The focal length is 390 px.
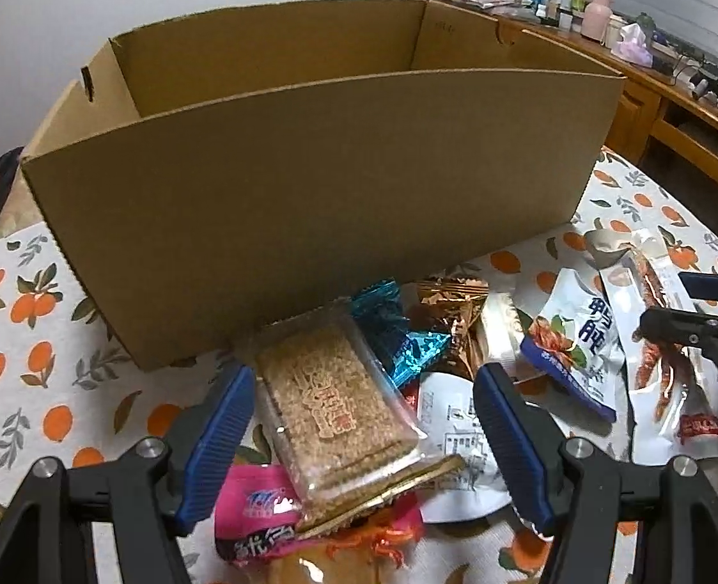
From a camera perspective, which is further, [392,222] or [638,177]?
[638,177]

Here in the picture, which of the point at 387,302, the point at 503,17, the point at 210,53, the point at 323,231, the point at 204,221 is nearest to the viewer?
the point at 204,221

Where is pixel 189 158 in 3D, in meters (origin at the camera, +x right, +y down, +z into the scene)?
(-0.053, -0.040, 0.109)

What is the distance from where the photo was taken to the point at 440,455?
0.130 meters

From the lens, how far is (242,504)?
0.424 feet

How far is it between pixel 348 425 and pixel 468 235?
127 millimetres

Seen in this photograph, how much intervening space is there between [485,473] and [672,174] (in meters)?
1.556

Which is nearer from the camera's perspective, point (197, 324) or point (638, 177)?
point (197, 324)

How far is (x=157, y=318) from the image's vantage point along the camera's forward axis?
152mm

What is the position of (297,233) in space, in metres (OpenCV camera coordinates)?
(-0.024, -0.023, 0.154)

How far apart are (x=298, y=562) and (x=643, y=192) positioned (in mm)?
408

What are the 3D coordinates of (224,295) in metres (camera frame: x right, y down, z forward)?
(-0.057, 0.002, 0.161)

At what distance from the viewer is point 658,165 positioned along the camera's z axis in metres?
1.092

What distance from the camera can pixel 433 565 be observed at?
12.3 centimetres

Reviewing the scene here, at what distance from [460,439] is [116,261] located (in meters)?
0.145

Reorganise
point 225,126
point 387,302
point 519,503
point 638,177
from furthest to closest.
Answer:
point 638,177 → point 387,302 → point 225,126 → point 519,503

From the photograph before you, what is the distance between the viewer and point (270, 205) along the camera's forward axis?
0.449 ft

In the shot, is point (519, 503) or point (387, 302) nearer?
point (519, 503)

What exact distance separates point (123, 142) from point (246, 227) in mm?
57

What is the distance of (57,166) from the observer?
0.087 meters

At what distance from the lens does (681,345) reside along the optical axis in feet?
0.561

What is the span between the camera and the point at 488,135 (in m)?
0.160

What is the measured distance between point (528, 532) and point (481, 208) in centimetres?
16.0
